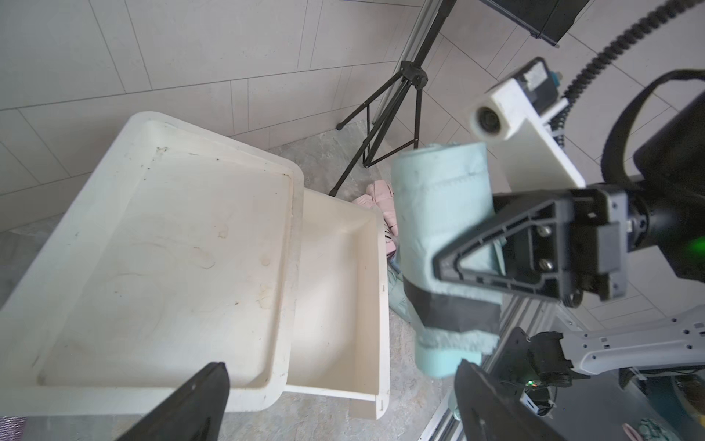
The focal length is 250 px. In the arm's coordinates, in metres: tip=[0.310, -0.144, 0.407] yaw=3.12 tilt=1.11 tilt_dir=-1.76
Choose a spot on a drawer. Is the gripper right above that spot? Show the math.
Drawer: at (376, 304)
Going straight down, the gripper lands at: (286, 396)
Offset right in the picture ≈ 0.107 m
Offset up in the picture ≈ 0.097 m
Picture right, in the arm's axes = (cos(yaw), sin(yaw)) = (cos(3.12), sin(3.12)) = (-1.000, 0.022)
Picture up, in the arm's axes = (-sin(yaw), cos(yaw)) = (-0.022, -1.000)
Move = offset right * picture right + offset up * picture up = 0.107 * (-1.000, 0.022) + 0.097 * (-0.022, -1.000) = (-0.109, -0.095) m
Goal = tip + move = (0.310, -0.144) + (-0.109, -0.095) = (0.201, -0.239) m
Length of the move = sqrt((-0.109)^2 + (-0.095)^2) = 0.145 m
Lined up (within 0.02 m)? 0.145 >= 0.02, so no
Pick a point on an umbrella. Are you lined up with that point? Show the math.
Umbrella: at (438, 214)
Going straight down, the gripper lands at: (286, 396)
Offset right in the picture ≈ 0.070 m
Offset up in the picture ≈ 0.092 m
Picture right, in the arm's axes = (cos(yaw), sin(yaw)) = (cos(3.12), sin(3.12)) = (-1.000, 0.022)
Picture up, in the arm's axes = (-sin(yaw), cos(yaw)) = (-0.022, -1.000)
Move = offset right * picture right + offset up * picture up = 0.070 * (-1.000, 0.022) + 0.092 * (-0.022, -1.000) = (-0.072, -0.090) m
Goal = tip + move = (0.310, -0.144) + (-0.072, -0.090) = (0.238, -0.234) m
Length of the move = sqrt((-0.072)^2 + (-0.090)^2) = 0.115 m
Lined up (within 0.02 m)? 0.115 >= 0.02, so no
